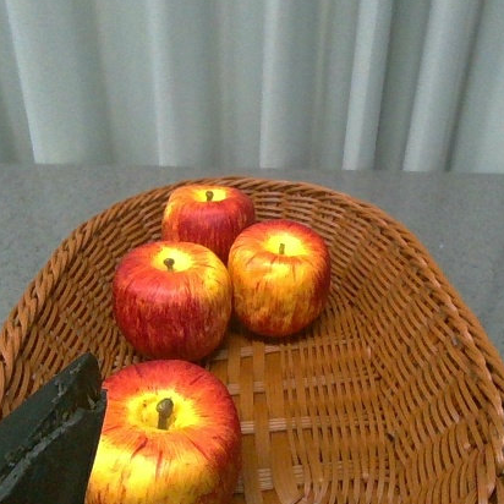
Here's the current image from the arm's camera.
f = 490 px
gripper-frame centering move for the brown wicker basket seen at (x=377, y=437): 5.6 cm to the right, 13.8 cm down.
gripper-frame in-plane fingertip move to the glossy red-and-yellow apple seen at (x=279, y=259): 0.8 cm to the right, 7.9 cm down.
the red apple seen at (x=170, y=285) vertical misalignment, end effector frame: 7.7 cm down.
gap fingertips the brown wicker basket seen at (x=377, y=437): 17.6 cm.
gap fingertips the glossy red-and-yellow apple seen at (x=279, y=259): 19.2 cm.
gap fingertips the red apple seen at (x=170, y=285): 17.1 cm.
